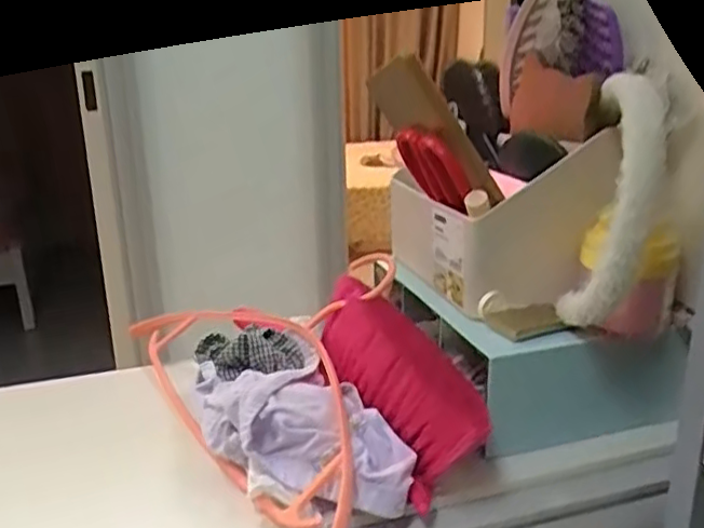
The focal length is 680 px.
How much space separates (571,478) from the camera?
1.489 ft

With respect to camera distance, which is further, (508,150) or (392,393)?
(508,150)

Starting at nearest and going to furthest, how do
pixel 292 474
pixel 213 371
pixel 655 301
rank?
pixel 292 474, pixel 655 301, pixel 213 371

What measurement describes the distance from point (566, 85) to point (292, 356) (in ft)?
0.91

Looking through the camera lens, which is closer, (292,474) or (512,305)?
(292,474)

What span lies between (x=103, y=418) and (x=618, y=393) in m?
0.44

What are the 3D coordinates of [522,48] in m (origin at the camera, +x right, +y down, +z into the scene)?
(0.129, -0.163, 0.514)

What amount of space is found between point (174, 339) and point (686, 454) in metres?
0.43

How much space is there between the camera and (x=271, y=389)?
447 millimetres

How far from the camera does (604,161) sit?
462 mm

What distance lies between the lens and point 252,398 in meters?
0.44

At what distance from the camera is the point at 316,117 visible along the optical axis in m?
1.70

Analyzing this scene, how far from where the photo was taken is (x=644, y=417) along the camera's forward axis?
1.597 feet

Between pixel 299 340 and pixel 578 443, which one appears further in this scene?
pixel 299 340

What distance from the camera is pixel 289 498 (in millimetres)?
413

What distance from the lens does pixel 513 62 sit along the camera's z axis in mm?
526

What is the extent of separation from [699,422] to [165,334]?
443 millimetres

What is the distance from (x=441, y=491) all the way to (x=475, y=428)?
0.07 metres

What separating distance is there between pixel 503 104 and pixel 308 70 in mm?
1302

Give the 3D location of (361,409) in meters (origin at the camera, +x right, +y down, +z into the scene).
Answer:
(0.006, 0.097, 0.454)

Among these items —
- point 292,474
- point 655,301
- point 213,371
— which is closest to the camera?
point 292,474

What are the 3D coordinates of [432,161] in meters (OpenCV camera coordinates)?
(0.059, -0.075, 0.498)

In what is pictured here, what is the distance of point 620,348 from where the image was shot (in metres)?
0.47
